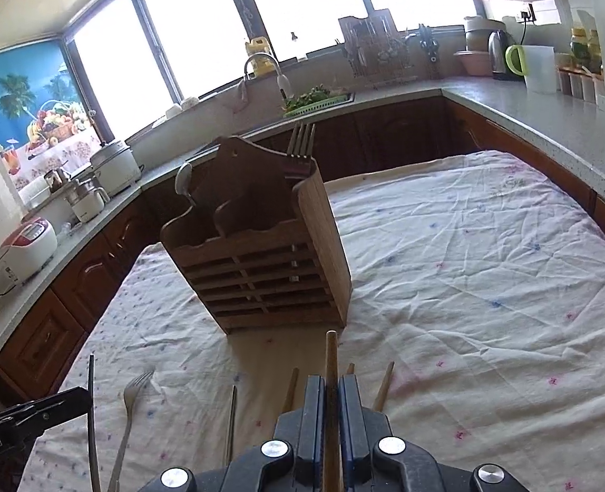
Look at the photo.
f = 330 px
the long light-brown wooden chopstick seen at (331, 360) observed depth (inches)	5.1
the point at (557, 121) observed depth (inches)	18.2
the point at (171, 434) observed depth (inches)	9.7
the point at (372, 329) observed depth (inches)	10.8
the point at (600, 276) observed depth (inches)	8.3
